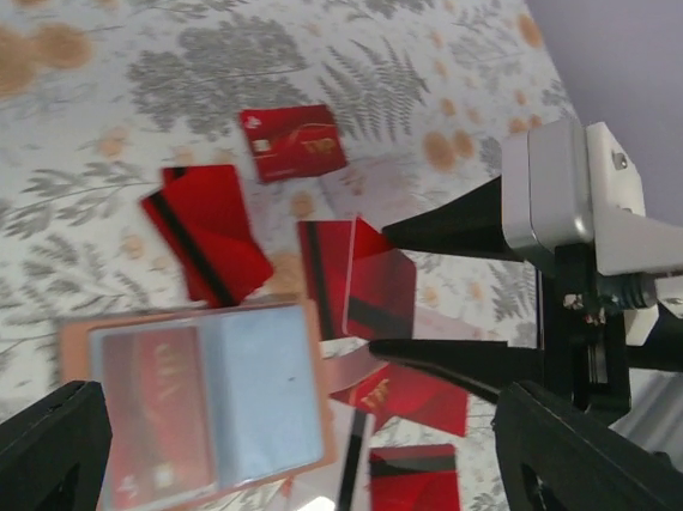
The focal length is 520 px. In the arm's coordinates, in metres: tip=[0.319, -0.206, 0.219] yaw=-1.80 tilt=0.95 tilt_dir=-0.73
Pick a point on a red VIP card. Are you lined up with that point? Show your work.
Red VIP card: at (294, 140)
Going straight down, the gripper lands at: (73, 412)
Offset right in the image ≈ 0.130 m
Offset up in the image ≈ 0.192 m
Image right, in the arm's axes = (cos(yaw), sin(yaw)) = (cos(-1.80), sin(-1.80)) = (-0.227, -0.974)
Image up, in the arm's axes = (-sin(yaw), cos(yaw)) = (0.974, -0.227)
Move = offset right * image right + offset up * image up = 0.130 * (-0.227, -0.974) + 0.192 * (0.974, -0.227) = (0.157, -0.170) m
New position = tip + move = (0.319, -0.206) + (0.157, -0.170) = (0.476, -0.376) m
Length of the move = sqrt(0.157^2 + (-0.170)^2) = 0.231 m
Lined up (within 0.02 m)? 0.231 >= 0.02, so no
